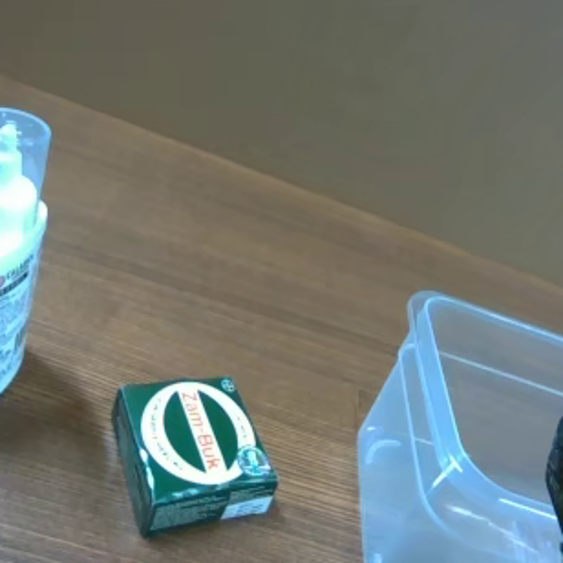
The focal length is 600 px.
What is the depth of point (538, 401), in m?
0.333
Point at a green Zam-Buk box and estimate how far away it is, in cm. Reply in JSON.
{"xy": [200, 474], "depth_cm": 25.9}
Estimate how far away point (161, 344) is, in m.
0.358
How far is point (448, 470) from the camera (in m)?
0.211
